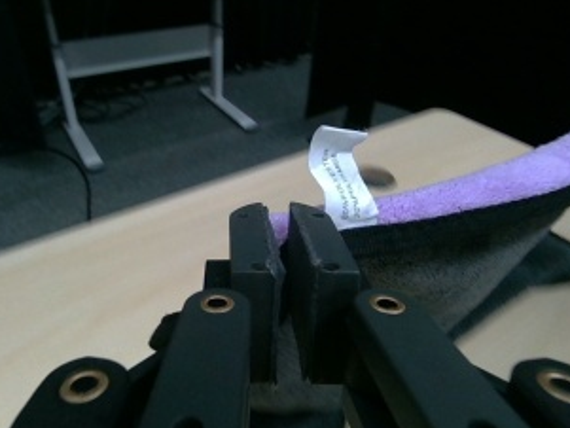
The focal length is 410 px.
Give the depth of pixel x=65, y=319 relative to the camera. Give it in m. About 0.303 meters.
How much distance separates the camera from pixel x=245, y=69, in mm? About 2805 millimeters.
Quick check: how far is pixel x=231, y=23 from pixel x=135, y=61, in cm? About 85.2 centimeters.
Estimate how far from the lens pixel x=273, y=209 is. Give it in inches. About 17.3 inches.
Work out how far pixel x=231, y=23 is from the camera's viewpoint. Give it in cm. About 256.6 centimeters.
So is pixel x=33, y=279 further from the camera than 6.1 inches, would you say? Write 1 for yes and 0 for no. 1
